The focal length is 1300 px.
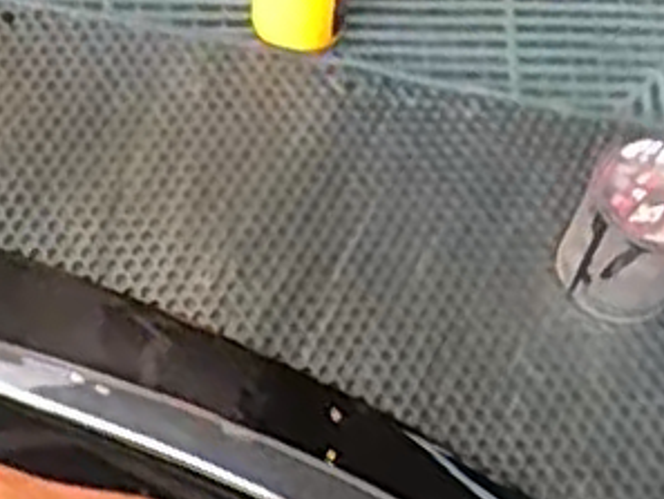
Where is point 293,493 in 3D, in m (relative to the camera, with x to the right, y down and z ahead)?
(-0.020, 0.126, 0.676)

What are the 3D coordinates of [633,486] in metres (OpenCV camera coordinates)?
(0.174, 0.136, 0.763)

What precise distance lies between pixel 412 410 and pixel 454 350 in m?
0.046

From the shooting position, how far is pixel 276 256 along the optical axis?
0.805 metres

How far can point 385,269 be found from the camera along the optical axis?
80.3 centimetres

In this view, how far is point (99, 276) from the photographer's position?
31.70 inches

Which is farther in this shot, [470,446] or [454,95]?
[454,95]

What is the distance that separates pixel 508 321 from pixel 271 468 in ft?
0.639

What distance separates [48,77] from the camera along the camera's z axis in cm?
84.9

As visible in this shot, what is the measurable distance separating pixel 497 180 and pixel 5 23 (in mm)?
344

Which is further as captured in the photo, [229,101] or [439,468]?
[229,101]

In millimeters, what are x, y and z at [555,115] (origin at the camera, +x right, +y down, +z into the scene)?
(149, -89, 868)

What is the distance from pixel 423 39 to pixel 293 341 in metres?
0.242

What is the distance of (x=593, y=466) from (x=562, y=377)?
0.055 metres

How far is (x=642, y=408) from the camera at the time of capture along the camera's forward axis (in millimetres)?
779

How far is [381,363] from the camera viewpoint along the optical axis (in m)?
0.780

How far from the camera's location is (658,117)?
2.861 feet

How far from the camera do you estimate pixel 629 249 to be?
72.4 centimetres

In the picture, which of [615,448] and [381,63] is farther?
[381,63]

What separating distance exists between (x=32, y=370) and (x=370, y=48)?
1.078ft

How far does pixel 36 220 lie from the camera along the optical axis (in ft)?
2.670
